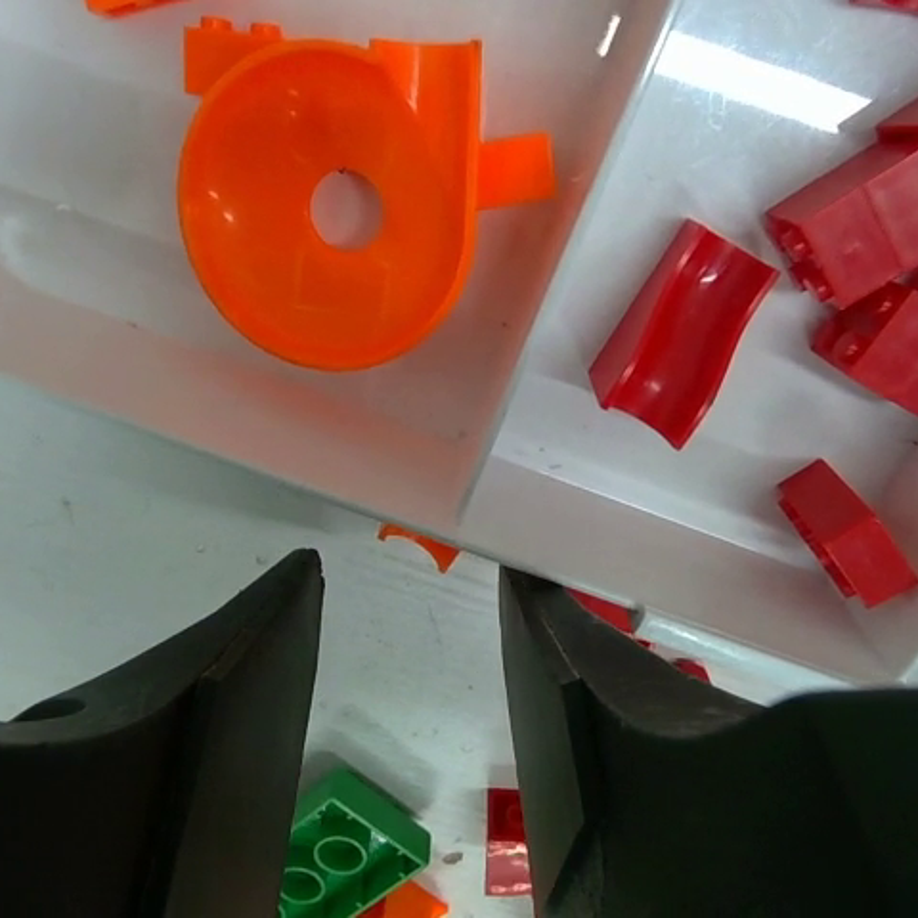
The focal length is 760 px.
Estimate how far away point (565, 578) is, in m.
0.124
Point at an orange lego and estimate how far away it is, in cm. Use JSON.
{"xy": [293, 113], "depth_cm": 11.3}
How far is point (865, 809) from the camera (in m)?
0.031
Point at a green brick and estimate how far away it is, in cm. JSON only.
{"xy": [358, 846], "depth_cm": 18.7}
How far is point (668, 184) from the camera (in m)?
0.127
